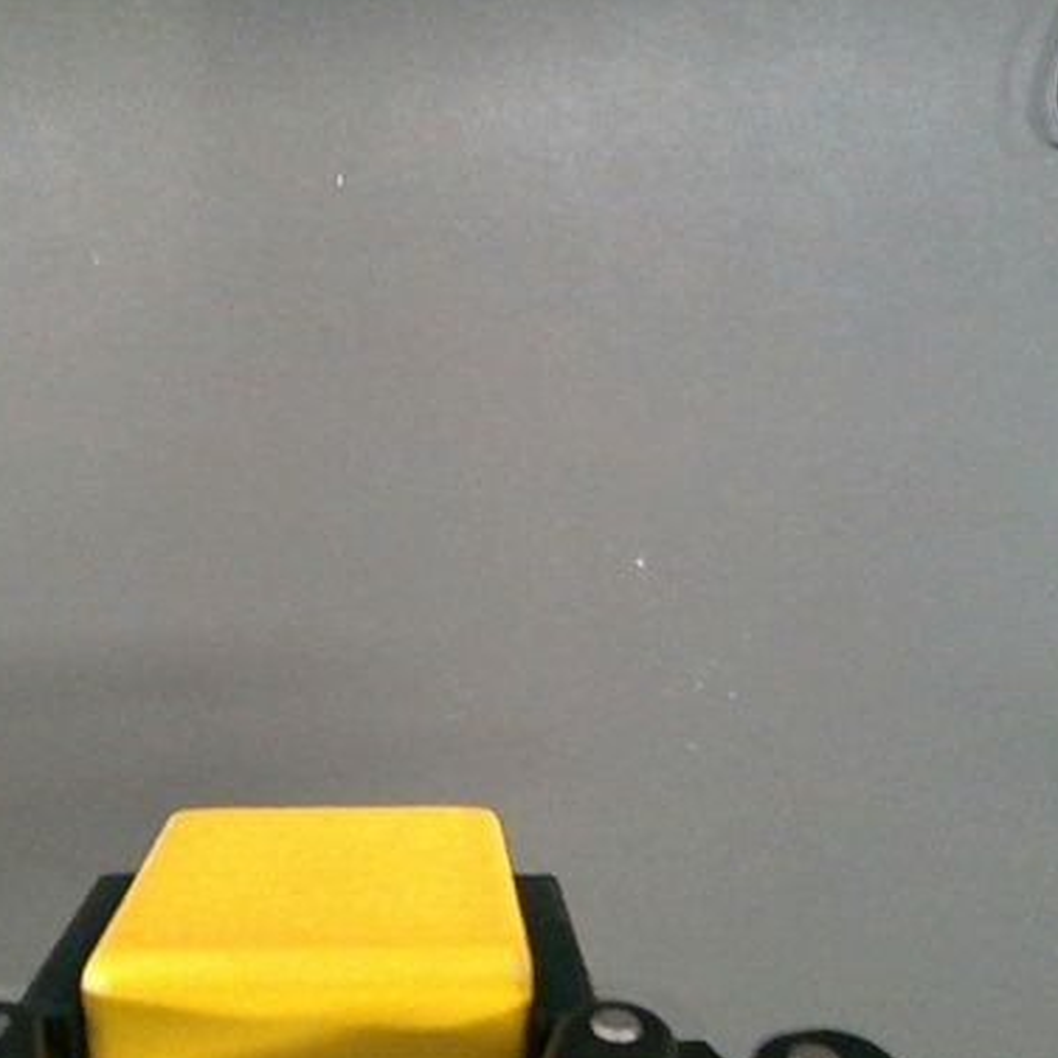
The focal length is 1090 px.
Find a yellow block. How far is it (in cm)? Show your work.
Position in the image: (308, 977)
Opposite edges: (88, 1020), (524, 1020)
Span in the image = 524 - 88 = 436 px
True span: about 4.8 cm
Distance = focal length * true span / span in the image = 1090 * 4.8 / 436 = 12.0 cm
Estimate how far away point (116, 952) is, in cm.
12.1
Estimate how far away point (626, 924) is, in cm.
58.6
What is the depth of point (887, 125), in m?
0.493
